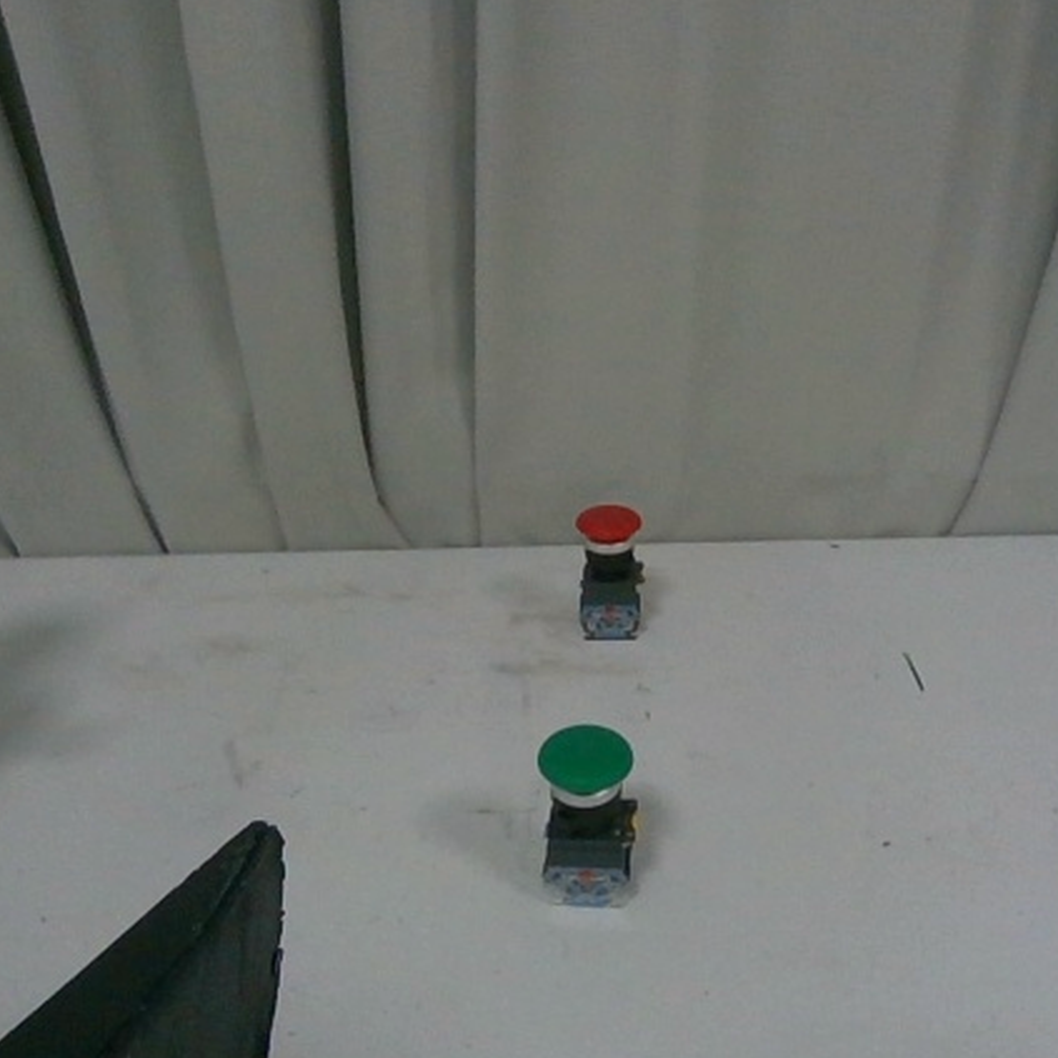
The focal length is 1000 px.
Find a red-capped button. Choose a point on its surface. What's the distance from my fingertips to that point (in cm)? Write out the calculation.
Where the fingertips would meet: pixel (650, 826), depth ≈ 10.0 cm
Red-capped button: pixel (606, 526), depth ≈ 57.5 cm
Ahead = object depth − fingertip depth = 57.5 − 10.0 = 47.5 cm
Right of the fingertips ≈ 1.2 cm
Down from the fingertips ≈ -6.6 cm
Distance = √(ahead² + right² + down²) = √(47.5² + 1.2² + (-6.6)²) = 48.0 cm
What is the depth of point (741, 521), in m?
0.693
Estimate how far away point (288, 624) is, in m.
0.633
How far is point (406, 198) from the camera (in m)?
0.558
